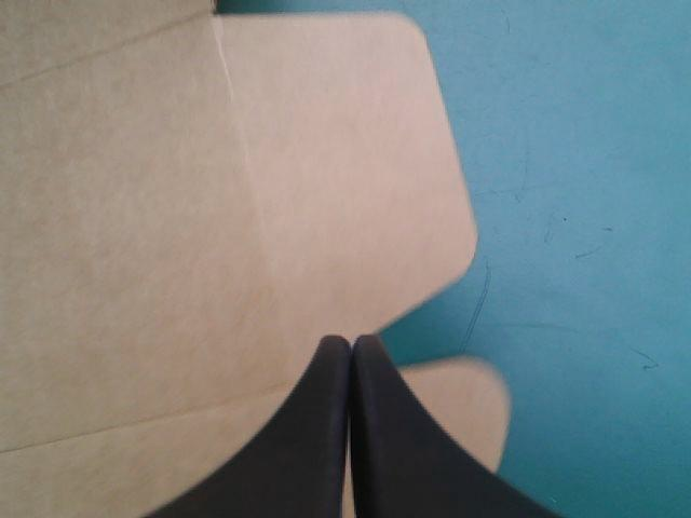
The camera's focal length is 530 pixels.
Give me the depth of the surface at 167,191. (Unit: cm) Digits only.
26.8
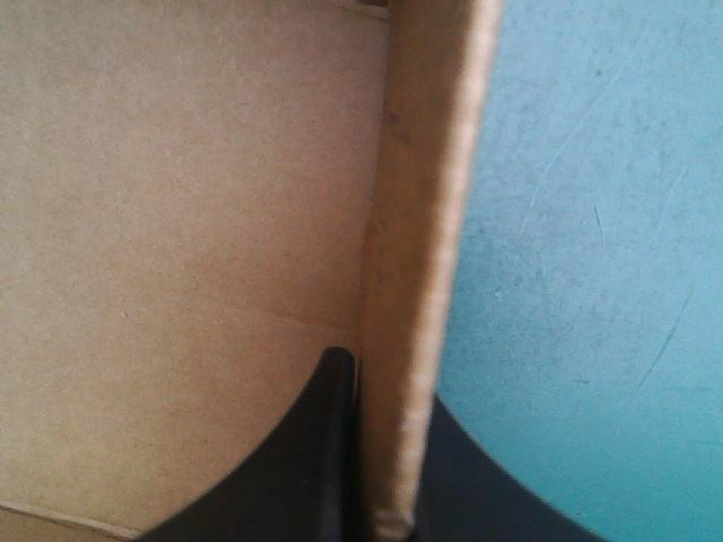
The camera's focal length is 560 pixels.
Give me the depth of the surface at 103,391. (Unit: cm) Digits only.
18.2
